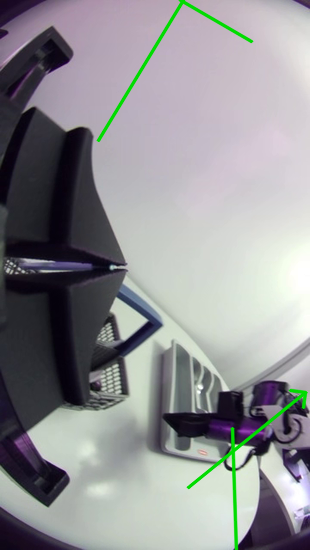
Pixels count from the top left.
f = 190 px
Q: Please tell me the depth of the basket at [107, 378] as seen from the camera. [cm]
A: 24.8 centimetres
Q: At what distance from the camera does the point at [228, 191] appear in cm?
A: 66.4 centimetres
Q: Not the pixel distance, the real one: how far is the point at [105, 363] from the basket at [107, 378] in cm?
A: 2.5 centimetres
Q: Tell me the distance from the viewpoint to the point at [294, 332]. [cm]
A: 92.4 centimetres
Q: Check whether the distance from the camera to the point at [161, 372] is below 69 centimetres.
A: yes
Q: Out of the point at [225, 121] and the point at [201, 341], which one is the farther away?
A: the point at [201, 341]
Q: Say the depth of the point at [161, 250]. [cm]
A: 74.2 centimetres
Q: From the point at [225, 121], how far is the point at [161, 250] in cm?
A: 56.7 centimetres
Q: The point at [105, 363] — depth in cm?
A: 26.0 centimetres
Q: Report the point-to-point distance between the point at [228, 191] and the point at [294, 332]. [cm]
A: 87.3 centimetres
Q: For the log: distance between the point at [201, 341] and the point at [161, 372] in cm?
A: 46.1 centimetres
